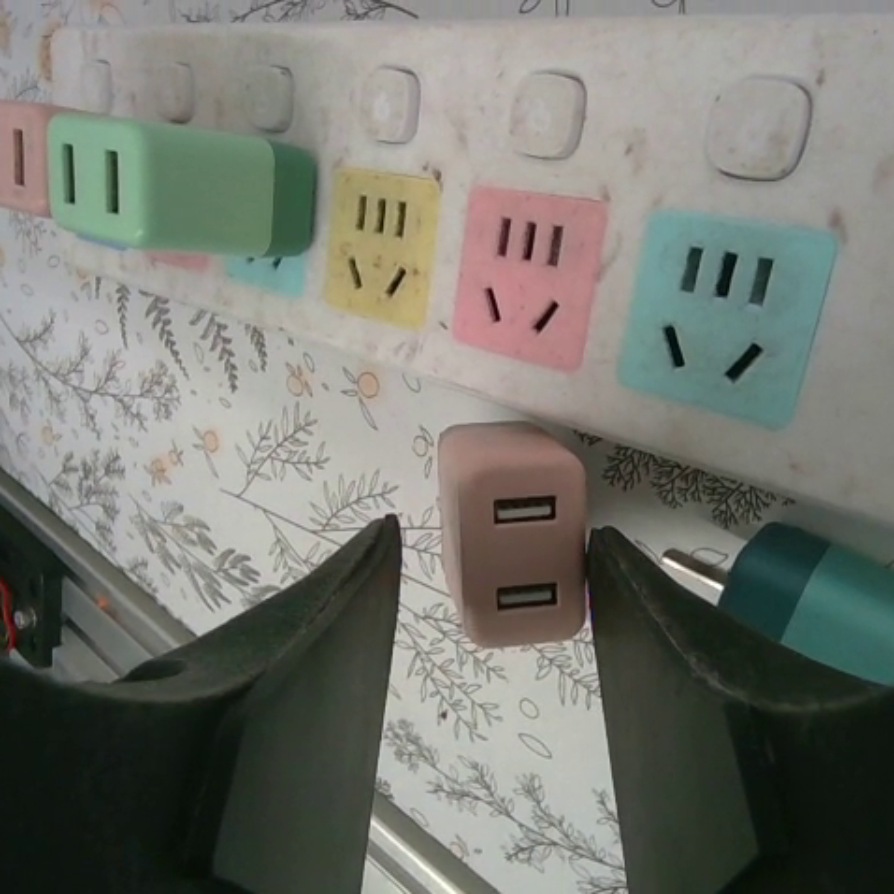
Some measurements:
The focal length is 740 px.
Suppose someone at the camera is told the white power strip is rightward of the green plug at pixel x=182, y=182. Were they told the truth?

Yes.

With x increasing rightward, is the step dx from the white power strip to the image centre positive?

No.

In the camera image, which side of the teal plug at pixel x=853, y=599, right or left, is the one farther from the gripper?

Right.

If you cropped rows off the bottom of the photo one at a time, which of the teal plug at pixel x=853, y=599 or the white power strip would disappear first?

The teal plug.

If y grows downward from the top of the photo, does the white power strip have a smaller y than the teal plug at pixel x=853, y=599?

Yes.

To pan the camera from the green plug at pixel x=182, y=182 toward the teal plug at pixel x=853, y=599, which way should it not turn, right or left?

Left.

